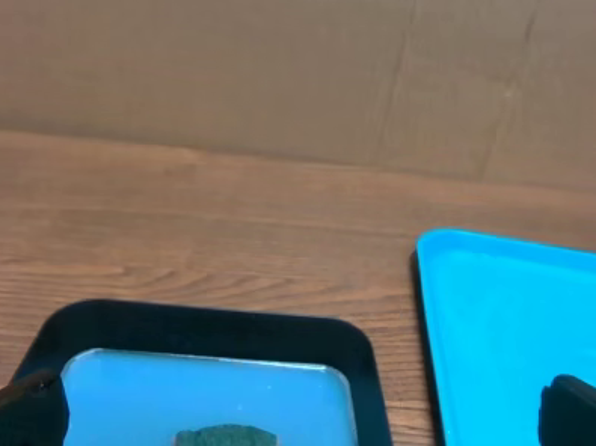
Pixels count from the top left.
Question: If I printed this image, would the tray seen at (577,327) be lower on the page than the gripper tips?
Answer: No.

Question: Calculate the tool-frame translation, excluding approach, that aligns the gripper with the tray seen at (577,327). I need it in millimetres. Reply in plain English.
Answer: The sideways and vertical offset from the gripper's axis to the tray seen at (577,327) is 220mm to the right and 176mm down.

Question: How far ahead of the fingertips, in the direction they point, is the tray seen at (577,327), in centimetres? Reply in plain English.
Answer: The approach depth from the fingertips to the tray seen at (577,327) is about 24.6cm.

